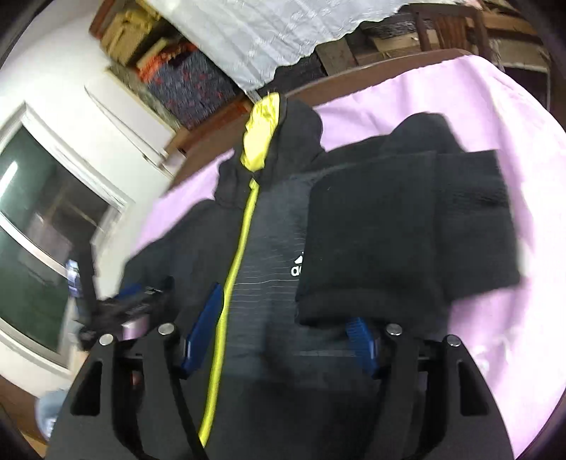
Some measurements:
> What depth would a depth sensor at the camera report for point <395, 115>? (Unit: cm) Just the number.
21.3
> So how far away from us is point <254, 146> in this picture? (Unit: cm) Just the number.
30.8
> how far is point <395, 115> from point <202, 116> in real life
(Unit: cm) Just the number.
138.5
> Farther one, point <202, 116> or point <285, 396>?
point <202, 116>
